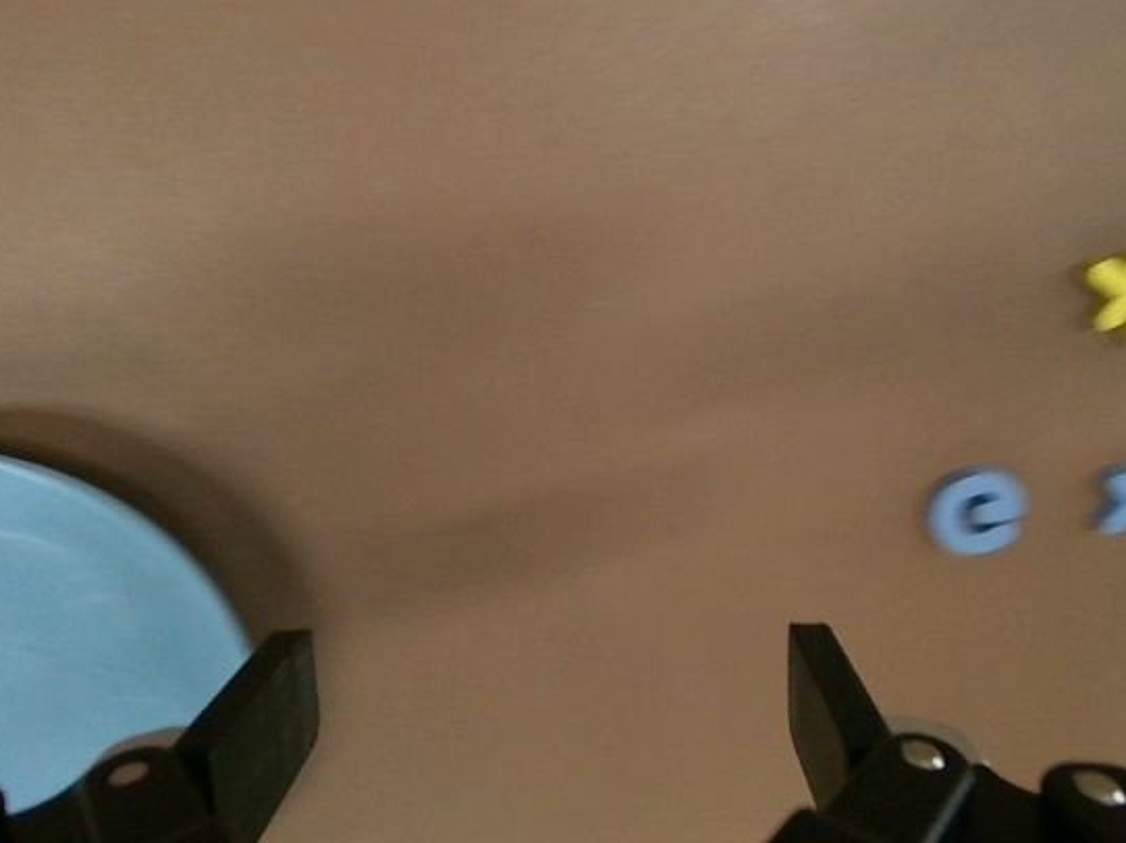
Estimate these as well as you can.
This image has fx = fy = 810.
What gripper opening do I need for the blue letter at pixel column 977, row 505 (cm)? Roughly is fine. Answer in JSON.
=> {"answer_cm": 3}
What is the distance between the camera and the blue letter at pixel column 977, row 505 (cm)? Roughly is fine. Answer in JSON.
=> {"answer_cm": 29}
